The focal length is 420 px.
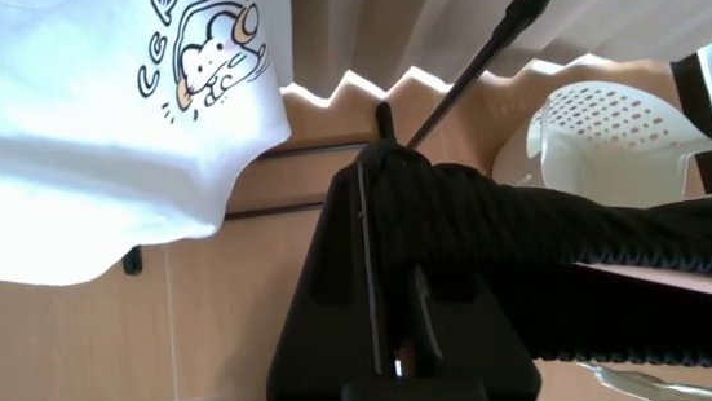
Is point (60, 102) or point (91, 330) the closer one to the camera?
point (60, 102)

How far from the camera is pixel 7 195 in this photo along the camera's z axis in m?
0.259

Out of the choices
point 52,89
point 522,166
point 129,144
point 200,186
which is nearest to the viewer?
point 52,89

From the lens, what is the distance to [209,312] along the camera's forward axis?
1.134 meters

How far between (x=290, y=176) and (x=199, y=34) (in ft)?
2.529

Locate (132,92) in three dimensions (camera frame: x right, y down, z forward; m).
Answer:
(-0.205, -0.099, 0.378)

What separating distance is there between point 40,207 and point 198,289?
908mm

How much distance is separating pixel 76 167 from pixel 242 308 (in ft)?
2.901

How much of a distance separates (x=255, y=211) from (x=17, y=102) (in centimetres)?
93.3

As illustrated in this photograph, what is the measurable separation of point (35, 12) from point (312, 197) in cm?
97.6

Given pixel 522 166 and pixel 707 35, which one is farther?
pixel 707 35

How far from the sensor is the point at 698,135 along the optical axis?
1026 millimetres

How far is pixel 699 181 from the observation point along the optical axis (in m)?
1.359

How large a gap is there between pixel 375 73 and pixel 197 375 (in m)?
0.960

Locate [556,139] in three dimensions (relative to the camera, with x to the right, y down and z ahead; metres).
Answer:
(0.630, -0.194, 1.331)

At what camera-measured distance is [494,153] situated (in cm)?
131.1

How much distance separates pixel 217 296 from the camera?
1.144 meters

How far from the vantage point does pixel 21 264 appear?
0.308 metres

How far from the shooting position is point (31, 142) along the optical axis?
279mm

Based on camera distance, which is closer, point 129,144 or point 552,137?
point 129,144

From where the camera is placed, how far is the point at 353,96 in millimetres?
1293

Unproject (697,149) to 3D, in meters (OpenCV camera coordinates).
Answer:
(0.822, -0.123, 1.021)

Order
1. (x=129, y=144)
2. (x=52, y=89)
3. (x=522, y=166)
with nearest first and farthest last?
(x=52, y=89) → (x=129, y=144) → (x=522, y=166)
